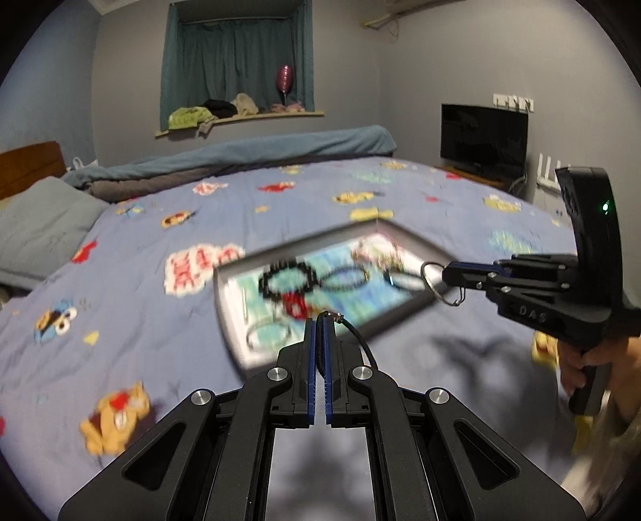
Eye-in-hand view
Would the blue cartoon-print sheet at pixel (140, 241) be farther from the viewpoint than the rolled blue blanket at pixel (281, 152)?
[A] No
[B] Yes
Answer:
A
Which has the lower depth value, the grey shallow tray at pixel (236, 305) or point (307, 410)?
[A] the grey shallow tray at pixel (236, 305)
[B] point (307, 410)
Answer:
B
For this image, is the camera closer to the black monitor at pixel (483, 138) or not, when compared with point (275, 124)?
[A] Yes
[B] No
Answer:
A
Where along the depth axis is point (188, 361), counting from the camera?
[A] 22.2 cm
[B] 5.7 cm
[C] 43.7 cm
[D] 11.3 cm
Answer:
A
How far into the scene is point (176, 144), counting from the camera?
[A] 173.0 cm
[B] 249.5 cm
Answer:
A
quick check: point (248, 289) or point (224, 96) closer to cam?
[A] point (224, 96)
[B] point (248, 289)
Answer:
B
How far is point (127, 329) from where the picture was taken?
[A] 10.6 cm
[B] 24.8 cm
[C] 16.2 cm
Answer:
B
